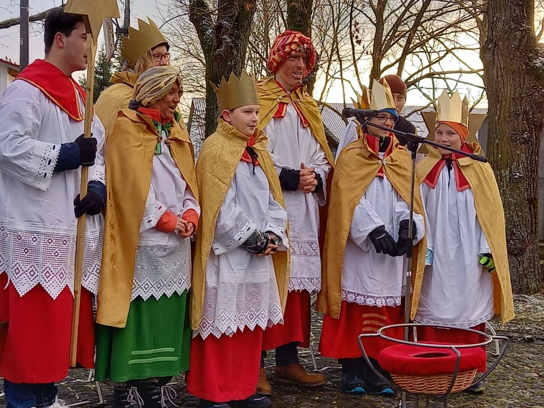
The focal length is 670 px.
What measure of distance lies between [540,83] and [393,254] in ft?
15.4

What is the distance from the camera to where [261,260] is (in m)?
4.23

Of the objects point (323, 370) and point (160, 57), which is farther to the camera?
point (323, 370)

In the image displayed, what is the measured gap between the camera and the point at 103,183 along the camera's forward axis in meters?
3.70

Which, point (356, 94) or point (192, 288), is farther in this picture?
point (356, 94)

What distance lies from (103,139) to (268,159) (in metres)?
1.10

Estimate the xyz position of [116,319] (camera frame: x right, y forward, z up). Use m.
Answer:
(-0.85, 3.62, -0.63)

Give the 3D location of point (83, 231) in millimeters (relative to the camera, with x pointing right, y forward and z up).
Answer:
(-990, 3502, -143)

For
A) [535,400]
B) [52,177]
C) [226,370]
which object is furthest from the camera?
[535,400]

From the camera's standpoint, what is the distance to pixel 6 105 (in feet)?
11.2

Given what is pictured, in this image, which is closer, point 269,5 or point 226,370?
point 226,370

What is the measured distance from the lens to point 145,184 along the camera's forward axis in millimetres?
3770

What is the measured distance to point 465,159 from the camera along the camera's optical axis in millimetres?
4855

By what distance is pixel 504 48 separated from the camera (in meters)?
8.12

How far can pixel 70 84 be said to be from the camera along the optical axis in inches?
144

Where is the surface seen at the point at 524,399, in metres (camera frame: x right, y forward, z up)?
(1.84, 4.86, -1.43)

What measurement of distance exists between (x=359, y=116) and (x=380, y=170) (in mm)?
568

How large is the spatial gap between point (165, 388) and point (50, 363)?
3.31ft

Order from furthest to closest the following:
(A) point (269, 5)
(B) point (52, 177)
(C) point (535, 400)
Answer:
(A) point (269, 5) > (C) point (535, 400) > (B) point (52, 177)

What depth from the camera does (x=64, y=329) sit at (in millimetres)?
3422

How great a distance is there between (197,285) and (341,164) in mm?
1485

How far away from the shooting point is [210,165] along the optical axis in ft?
13.6

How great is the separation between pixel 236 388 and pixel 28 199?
1.72m
